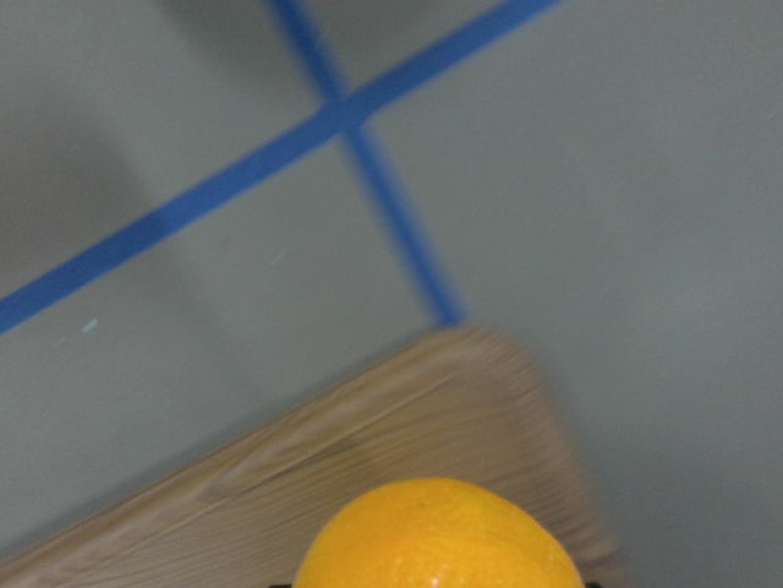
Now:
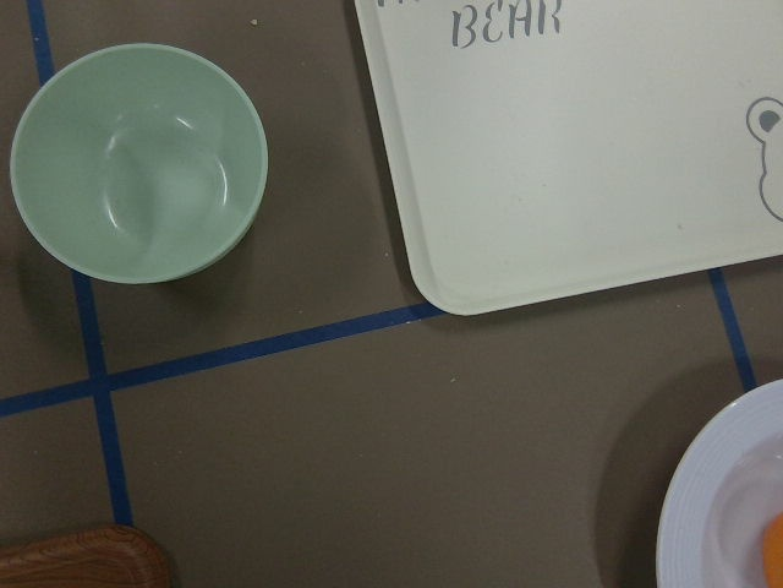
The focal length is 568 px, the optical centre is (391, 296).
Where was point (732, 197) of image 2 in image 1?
out of view
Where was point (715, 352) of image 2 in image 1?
out of view
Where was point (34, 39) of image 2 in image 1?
out of view
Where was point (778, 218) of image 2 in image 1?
out of view
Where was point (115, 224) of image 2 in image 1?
out of view
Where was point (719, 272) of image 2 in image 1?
out of view
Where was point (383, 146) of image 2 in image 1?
out of view
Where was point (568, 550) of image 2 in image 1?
out of view
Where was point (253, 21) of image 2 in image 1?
out of view
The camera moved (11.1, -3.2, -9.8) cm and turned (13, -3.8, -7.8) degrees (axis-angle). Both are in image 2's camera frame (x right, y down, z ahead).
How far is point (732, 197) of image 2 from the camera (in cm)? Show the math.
Same point in image 1: out of view, so can't triangulate
Estimated depth ≈ 38.8 cm
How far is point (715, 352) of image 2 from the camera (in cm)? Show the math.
Same point in image 1: out of view, so can't triangulate
Estimated depth ≈ 37.4 cm
